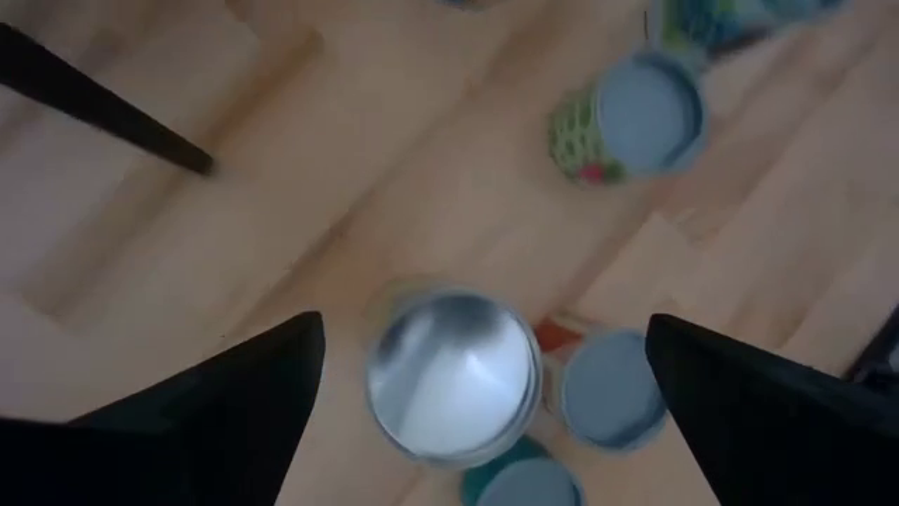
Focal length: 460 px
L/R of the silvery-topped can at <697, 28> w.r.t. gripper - Right
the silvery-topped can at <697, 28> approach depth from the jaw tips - 19.3 cm
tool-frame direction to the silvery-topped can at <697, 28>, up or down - Up
